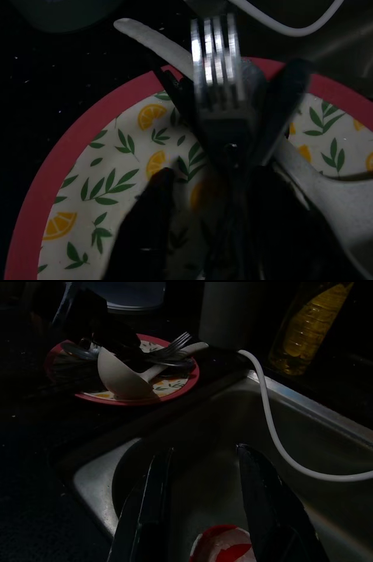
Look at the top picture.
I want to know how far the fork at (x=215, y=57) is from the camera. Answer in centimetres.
12.0 cm
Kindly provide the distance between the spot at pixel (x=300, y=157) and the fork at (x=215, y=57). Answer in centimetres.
7.0 cm
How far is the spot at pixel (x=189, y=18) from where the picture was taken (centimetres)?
22.1 cm
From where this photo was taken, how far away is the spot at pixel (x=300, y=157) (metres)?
0.132 m
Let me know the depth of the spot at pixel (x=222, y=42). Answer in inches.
4.7 in
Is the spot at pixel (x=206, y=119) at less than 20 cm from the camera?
yes
